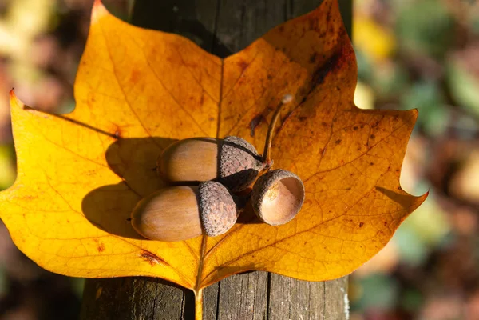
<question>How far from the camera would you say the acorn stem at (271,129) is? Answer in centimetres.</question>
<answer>approx. 22.2 centimeters</answer>
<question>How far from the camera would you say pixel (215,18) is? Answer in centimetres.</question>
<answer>approx. 27.9 centimeters</answer>
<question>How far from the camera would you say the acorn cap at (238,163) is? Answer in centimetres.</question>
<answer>approx. 22.6 centimeters</answer>
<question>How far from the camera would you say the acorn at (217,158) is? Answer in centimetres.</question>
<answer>approx. 23.0 centimeters</answer>
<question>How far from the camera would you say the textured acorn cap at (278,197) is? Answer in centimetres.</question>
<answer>approx. 22.5 centimeters</answer>
